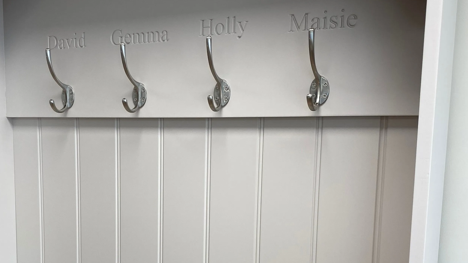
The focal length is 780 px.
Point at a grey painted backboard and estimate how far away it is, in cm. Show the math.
Pixel: (223, 8)
Endpoints: (6, 35), (423, 23)
Size in pixels = √((423 − 6)² + (35 − 23)²) = 417 px
Physical size ≈ 78.8 cm
Depth = focal length × physical size / size in pixels = 780 × 78.8 / 417 = 147.4 cm
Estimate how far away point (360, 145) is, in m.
1.40
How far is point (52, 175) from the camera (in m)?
1.74
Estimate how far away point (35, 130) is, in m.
1.75
